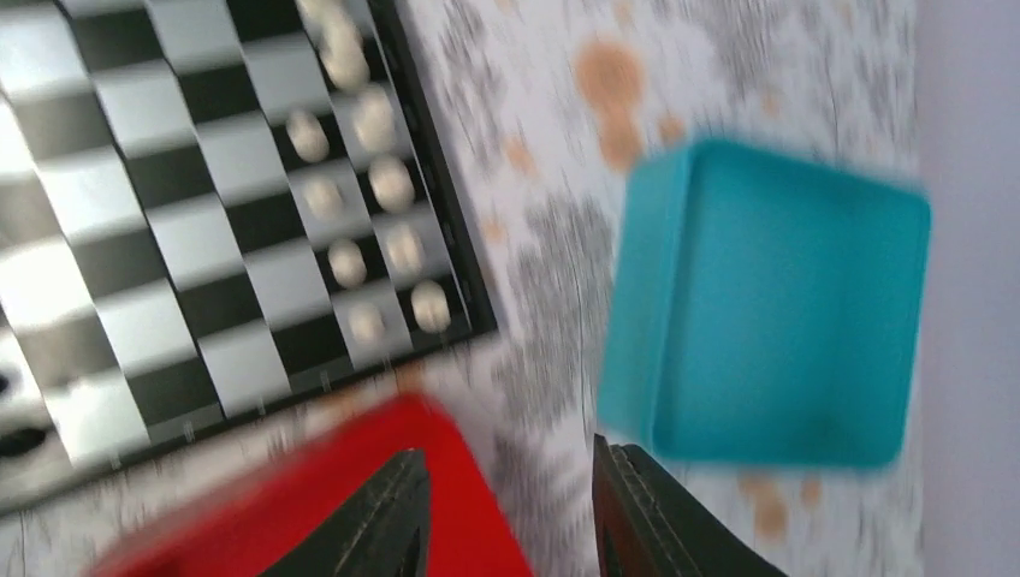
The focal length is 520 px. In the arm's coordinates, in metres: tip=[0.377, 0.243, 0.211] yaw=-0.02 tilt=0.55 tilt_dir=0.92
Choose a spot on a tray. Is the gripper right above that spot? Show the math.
Tray: pixel (301, 517)
Where the gripper would land: (407, 357)
Error right in the image ≈ -0.054 m
Error up in the image ≈ -0.083 m
Image right, in the arm's axes = (cos(yaw), sin(yaw)) = (cos(-0.02), sin(-0.02)) = (1.000, -0.020)
Image up, in the arm's axes = (-sin(yaw), cos(yaw)) = (0.020, 1.000)
Move = error right × image right + error up × image up = -0.054 × (1.000, -0.020) + (-0.083) × (0.020, 1.000) = (-0.056, -0.082) m
Goal = tip + move = (0.377, 0.243) + (-0.056, -0.082) = (0.321, 0.161) m
Length of the move = √((-0.056)² + (-0.082)²) = 0.099 m
Lined up (within 0.02 m)? 0.099 ≥ 0.02, so no
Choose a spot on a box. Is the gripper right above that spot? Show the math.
Box: pixel (770, 301)
Where the gripper would land: (407, 357)
Error right in the image ≈ 0.246 m
Error up in the image ≈ 0.025 m
Image right, in the arm's axes = (cos(yaw), sin(yaw)) = (cos(-0.02), sin(-0.02)) = (1.000, -0.020)
Image up, in the arm's axes = (-sin(yaw), cos(yaw)) = (0.020, 1.000)
Move = error right × image right + error up × image up = 0.246 × (1.000, -0.020) + 0.025 × (0.020, 1.000) = (0.246, 0.020) m
Goal = tip + move = (0.377, 0.243) + (0.246, 0.020) = (0.623, 0.263) m
Length of the move = √(0.246² + 0.020²) = 0.247 m
Lined up (within 0.02 m)? 0.247 ≥ 0.02, so no
